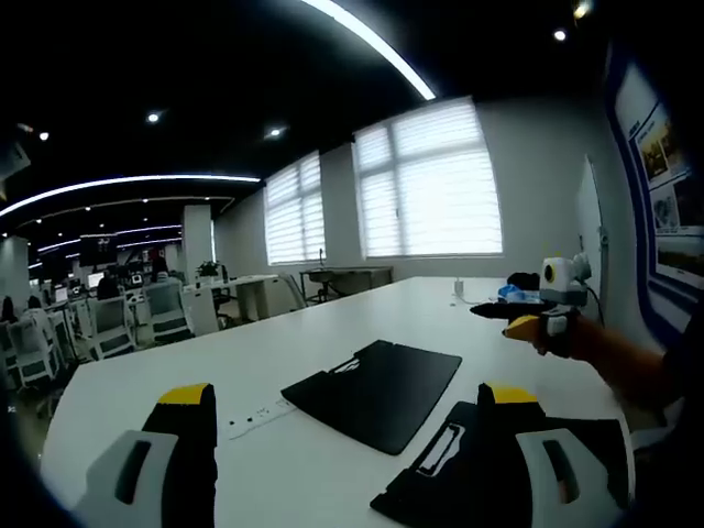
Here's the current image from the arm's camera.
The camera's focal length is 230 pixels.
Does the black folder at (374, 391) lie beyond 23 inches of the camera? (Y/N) N
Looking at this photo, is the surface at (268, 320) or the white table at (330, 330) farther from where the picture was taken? the surface at (268, 320)
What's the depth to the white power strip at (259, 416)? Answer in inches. 12.9 inches
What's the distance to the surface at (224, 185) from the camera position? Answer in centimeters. 447.4 centimeters
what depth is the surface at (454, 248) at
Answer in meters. 2.225 meters
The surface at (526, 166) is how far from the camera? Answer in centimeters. 154.3 centimeters
